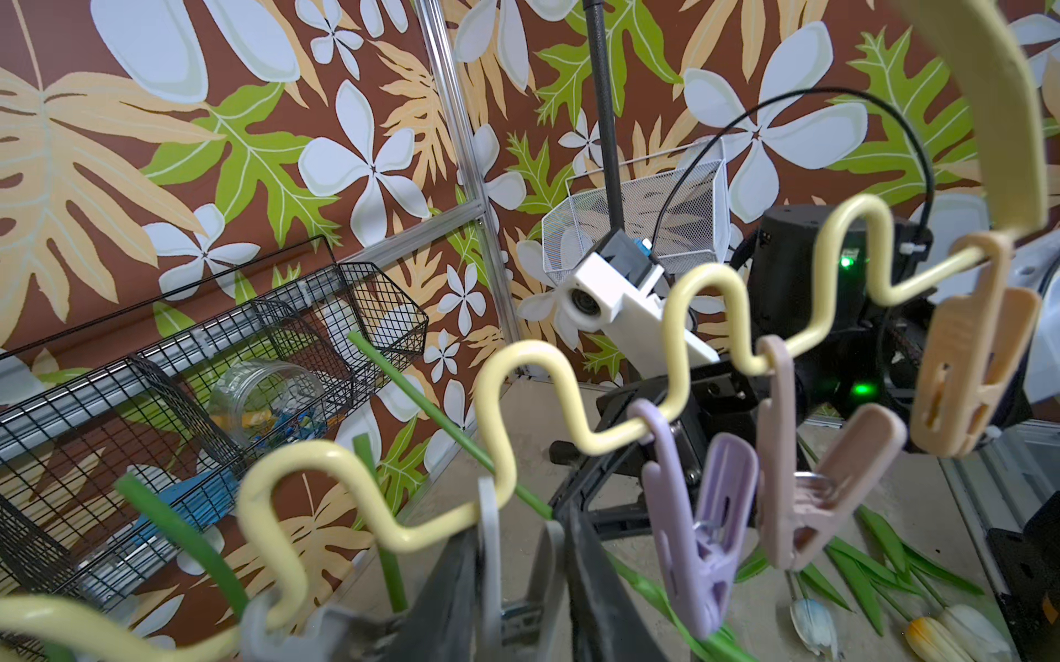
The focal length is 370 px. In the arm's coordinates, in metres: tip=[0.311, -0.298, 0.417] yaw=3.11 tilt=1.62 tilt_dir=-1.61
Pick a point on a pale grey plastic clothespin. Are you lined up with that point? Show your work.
Pale grey plastic clothespin: at (517, 626)
Spot straight below the gripper: (526, 535)
Error right in the image ≈ -0.007 m
Error up in the image ≈ -0.011 m
Image right, in the arm's axes = (cos(yaw), sin(yaw)) = (cos(3.11), sin(3.11)) = (-1.000, 0.032)
Image up, in the arm's axes = (-sin(yaw), cos(yaw)) = (-0.032, -1.000)
Move = error right × image right + error up × image up = -0.007 × (-1.000, 0.032) + (-0.011) × (-0.032, -1.000) = (0.007, 0.011) m
Target = tip + move = (0.311, -0.298) + (0.007, 0.011) = (0.318, -0.287) m
Length of the move = √(0.007² + 0.011²) = 0.013 m
Lined up (within 0.02 m)? 0.013 < 0.02, so yes
